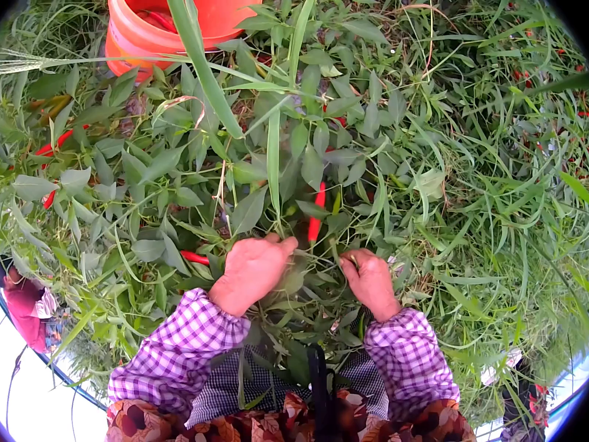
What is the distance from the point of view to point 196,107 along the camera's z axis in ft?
0.659

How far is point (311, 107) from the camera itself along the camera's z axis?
268 millimetres

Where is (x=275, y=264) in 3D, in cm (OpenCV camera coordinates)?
(-2.5, 5.7, 29.3)

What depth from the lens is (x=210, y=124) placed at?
0.723 feet

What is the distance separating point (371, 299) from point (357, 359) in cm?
20.5

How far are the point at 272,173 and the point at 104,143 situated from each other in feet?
0.913

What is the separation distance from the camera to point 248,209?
0.295 meters

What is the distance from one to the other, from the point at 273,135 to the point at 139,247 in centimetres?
26.4

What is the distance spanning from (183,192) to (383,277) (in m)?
0.318

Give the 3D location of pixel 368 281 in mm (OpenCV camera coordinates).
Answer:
(114, 93, 324)

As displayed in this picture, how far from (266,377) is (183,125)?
42.2 cm

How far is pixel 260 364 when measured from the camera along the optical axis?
35.4 cm

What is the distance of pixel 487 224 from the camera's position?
0.380 metres

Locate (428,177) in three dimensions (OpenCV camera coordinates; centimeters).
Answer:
(30.9, -9.9, 44.7)

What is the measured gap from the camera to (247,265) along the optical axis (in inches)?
11.31

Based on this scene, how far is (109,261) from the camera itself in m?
0.243

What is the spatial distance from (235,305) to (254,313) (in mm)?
83

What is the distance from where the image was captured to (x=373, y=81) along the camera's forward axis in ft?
1.066
